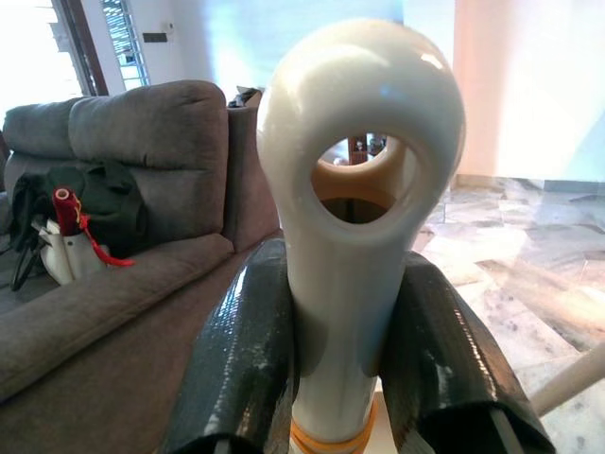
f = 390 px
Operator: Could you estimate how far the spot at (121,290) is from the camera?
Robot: Roughly 0.828 metres
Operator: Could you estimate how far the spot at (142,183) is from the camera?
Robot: Roughly 0.990 metres
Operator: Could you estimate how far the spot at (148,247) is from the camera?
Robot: Roughly 0.942 metres
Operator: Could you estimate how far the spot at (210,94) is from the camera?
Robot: Roughly 0.940 metres
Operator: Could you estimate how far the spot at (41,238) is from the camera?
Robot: Roughly 0.992 metres
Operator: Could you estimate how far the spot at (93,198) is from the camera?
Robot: Roughly 0.917 metres
